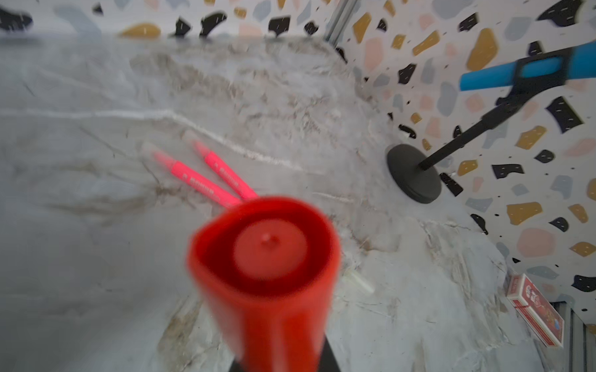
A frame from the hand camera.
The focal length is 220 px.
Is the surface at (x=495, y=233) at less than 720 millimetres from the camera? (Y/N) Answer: Y
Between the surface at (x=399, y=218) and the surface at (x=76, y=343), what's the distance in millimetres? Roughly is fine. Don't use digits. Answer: three hundred eighty-four millimetres
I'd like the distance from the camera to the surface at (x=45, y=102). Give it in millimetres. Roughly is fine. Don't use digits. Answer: two hundred thirteen millimetres
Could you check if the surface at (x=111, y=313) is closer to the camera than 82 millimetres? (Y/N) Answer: N
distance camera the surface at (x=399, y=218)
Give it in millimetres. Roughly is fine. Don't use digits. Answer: three hundred fifty-six millimetres
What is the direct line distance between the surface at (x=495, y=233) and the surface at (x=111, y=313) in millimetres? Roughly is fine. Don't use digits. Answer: six hundred fifty-four millimetres
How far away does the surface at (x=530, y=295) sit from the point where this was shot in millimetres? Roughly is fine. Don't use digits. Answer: three hundred seventy-six millimetres
